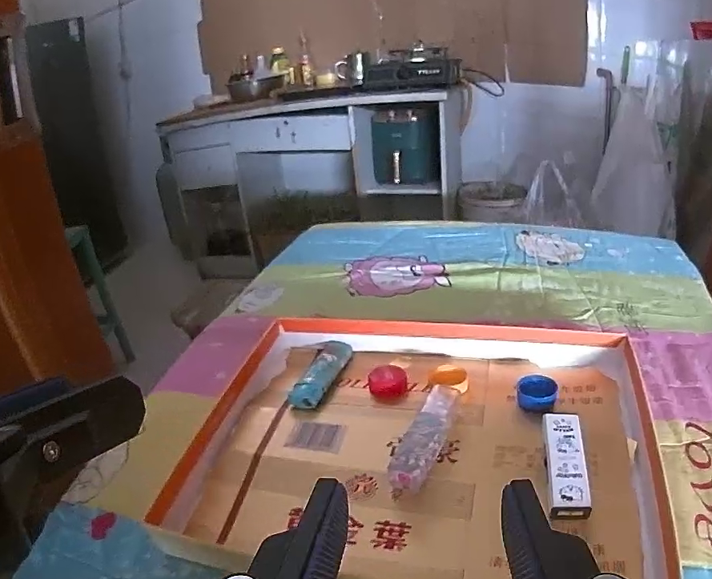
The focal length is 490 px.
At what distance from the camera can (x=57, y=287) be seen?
33.5cm

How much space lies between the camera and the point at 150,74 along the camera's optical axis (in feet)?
7.919

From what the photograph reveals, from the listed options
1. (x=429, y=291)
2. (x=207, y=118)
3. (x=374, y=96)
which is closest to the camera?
(x=429, y=291)

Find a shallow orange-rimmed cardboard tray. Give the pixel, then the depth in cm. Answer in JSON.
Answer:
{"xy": [654, 457], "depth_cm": 24.4}

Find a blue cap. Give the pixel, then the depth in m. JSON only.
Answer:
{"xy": [536, 391], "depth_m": 0.340}

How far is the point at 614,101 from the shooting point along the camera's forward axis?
174.7 centimetres

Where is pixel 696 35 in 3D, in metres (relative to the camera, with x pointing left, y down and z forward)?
(-1.085, -0.927, 1.225)

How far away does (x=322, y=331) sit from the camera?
0.432 meters

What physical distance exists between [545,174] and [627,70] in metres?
0.953

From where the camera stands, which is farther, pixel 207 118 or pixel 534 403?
pixel 207 118

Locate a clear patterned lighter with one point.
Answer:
(424, 441)

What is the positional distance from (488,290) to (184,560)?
1.260ft

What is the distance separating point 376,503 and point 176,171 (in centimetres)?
204.9

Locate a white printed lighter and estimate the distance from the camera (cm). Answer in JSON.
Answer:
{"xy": [568, 467], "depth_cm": 26.5}

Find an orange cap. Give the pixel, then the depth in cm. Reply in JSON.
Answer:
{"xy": [448, 377], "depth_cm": 36.2}

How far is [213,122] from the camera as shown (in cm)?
186.6

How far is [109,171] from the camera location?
271.2 centimetres

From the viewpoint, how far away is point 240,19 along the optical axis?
2.140 metres

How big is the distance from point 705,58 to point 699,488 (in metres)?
1.922

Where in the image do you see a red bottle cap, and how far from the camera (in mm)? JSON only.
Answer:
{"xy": [388, 381], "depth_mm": 368}

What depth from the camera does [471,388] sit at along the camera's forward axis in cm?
36.4

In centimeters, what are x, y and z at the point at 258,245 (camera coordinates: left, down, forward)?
(41.8, -19.3, 208.7)

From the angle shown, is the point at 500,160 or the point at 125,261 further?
the point at 125,261
